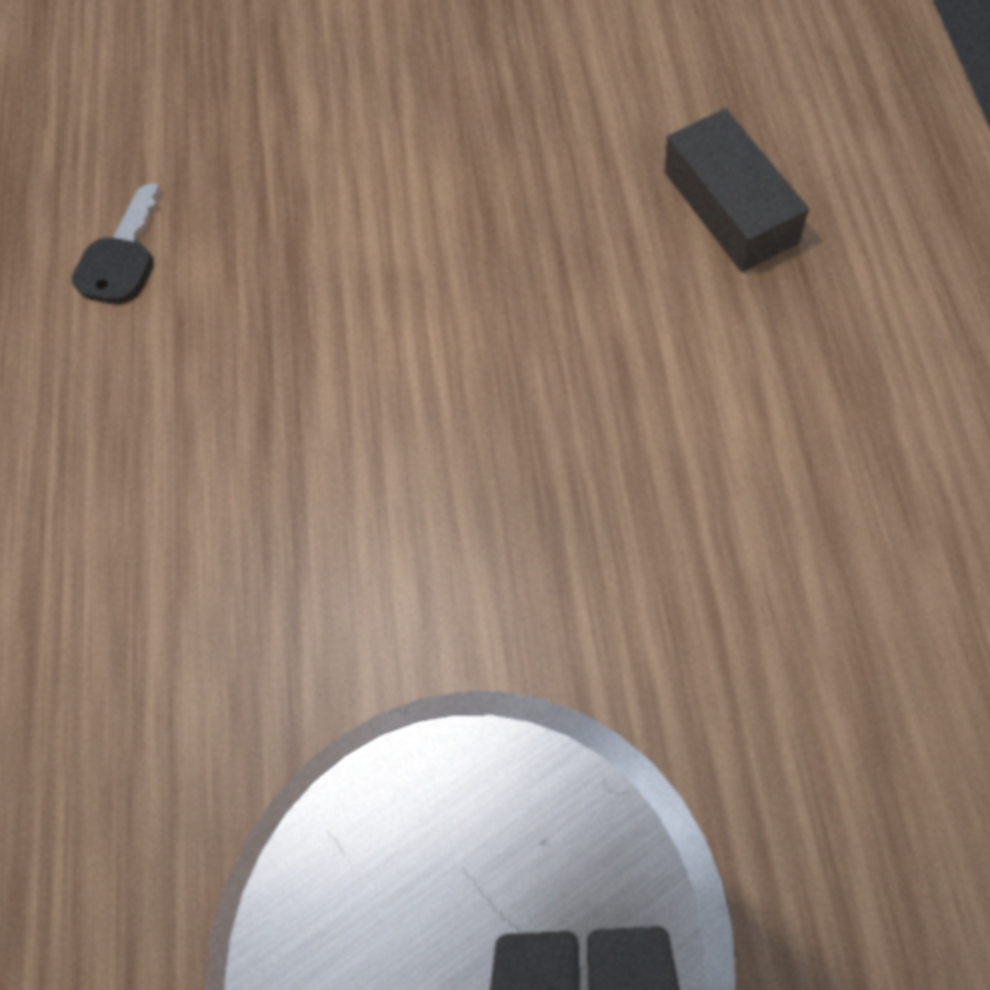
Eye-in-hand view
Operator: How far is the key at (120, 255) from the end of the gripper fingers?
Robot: Estimated at 28.2 centimeters.
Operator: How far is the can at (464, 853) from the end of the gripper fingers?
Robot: Estimated at 2.8 centimeters.
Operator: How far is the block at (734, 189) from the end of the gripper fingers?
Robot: Estimated at 24.2 centimeters.
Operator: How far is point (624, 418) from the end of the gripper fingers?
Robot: Estimated at 19.6 centimeters.
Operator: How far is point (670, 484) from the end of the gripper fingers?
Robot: Estimated at 18.3 centimeters.
